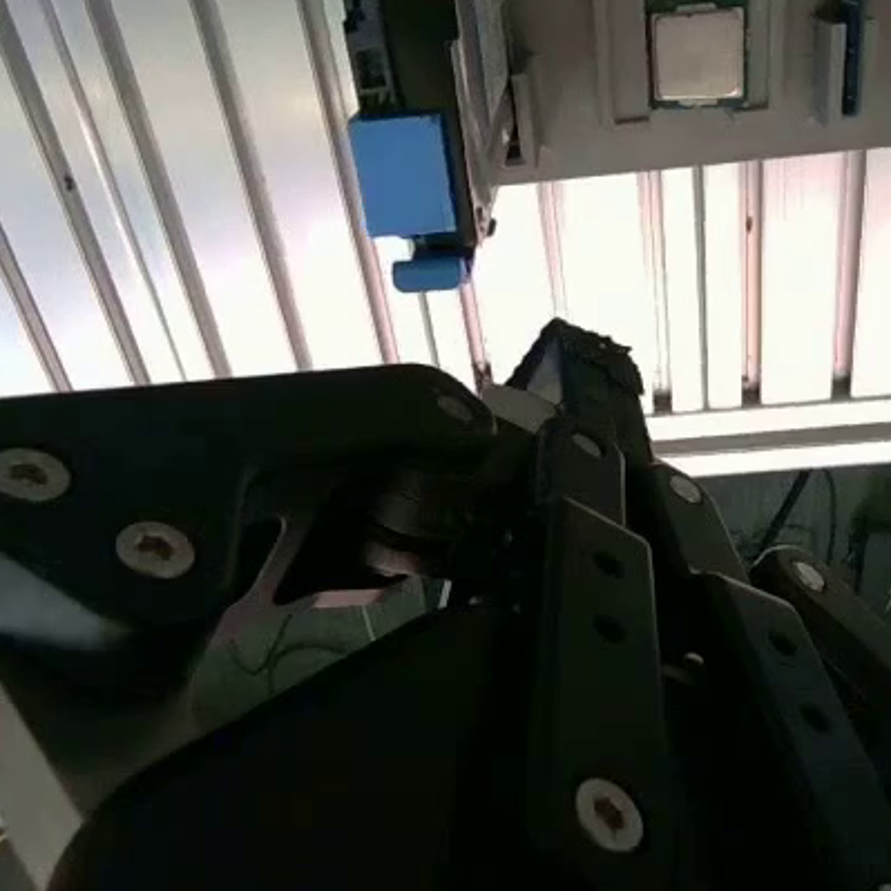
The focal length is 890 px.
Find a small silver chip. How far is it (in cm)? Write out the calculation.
Pixel: (697, 43)
Opposite edges: (698, 5), (698, 103)
Apparent span = 103 - 5 = 98 px
Actual span ≈ 3.2 cm
Depth = focal length * actual span / apparent span = 890 * 3.2 / 98 = 29.1 cm
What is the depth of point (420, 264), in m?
0.20
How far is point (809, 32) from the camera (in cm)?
31.1
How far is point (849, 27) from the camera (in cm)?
29.4
